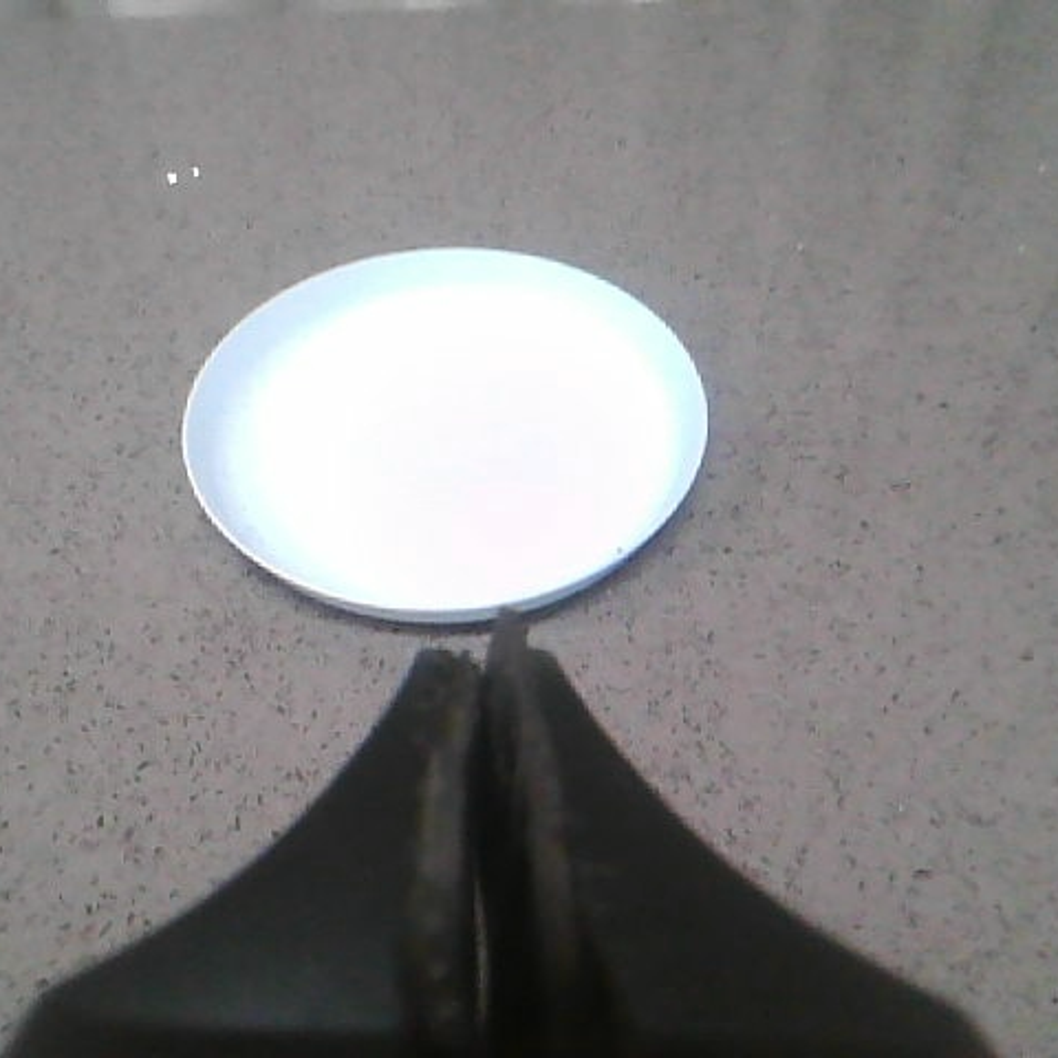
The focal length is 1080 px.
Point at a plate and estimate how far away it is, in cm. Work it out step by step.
Position in the image: (435, 435)
Edges: (184, 436), (704, 436)
Size in pixels = 704 - 184 = 520 px
Real size: about 18.0 cm
Distance from the camera = focal length * real size / size in pixels = 1080 * 18.0 / 520 = 37.4 cm
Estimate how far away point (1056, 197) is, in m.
0.493
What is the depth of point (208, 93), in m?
0.586
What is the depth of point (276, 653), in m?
0.337
